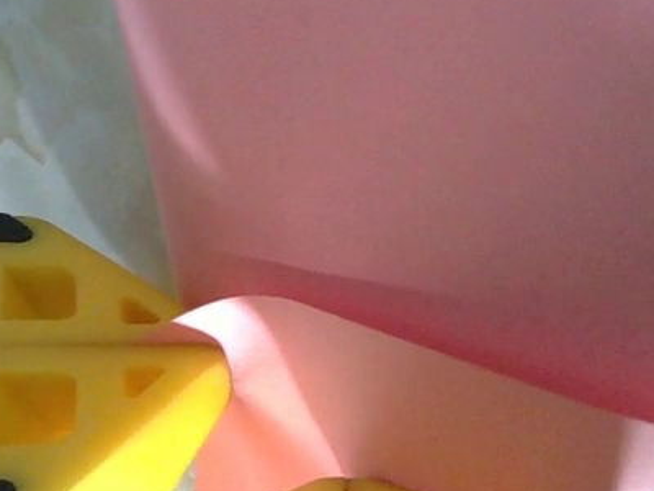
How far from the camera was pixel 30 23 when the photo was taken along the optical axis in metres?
0.12

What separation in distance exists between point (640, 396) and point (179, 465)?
0.07 meters

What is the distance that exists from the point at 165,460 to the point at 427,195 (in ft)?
0.20

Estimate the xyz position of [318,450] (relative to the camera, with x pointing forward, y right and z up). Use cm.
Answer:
(9.7, -0.1, -3.1)

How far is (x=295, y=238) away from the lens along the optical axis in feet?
0.29

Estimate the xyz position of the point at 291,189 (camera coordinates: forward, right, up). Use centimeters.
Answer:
(8.5, -0.5, 0.7)

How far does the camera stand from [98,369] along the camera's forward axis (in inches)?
3.64

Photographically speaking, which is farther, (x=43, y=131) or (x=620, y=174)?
(x=43, y=131)

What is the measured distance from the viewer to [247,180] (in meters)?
0.09

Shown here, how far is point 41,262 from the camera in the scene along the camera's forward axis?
102mm

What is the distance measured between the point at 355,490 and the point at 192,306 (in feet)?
0.15

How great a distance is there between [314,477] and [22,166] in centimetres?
10.0

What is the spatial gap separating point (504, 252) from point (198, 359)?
0.05 m

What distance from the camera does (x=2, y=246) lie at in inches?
4.00

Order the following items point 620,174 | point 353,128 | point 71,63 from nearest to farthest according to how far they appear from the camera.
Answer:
point 620,174
point 353,128
point 71,63

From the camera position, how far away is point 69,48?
116 mm

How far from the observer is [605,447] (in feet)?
0.20

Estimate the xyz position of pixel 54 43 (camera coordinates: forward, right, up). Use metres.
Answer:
(0.119, -0.050, 0.037)

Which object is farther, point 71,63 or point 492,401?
point 71,63

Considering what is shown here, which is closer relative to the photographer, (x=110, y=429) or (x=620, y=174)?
(x=620, y=174)

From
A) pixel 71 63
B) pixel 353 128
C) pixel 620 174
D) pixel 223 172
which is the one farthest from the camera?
pixel 71 63

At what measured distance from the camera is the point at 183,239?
0.355 ft
